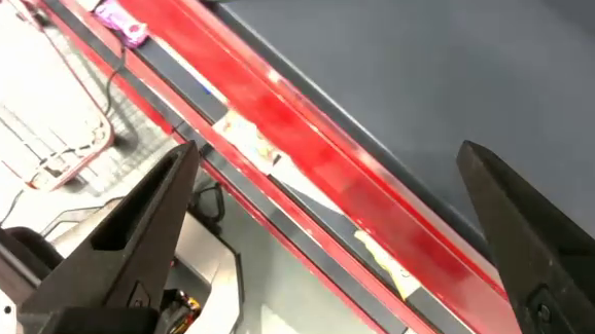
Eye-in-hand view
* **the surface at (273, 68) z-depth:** 6.9 in
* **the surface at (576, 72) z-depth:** 7.5 in
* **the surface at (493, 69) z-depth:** 7.4 in
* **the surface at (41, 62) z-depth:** 43.9 in
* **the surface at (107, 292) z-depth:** 2.7 in
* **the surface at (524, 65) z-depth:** 7.5 in
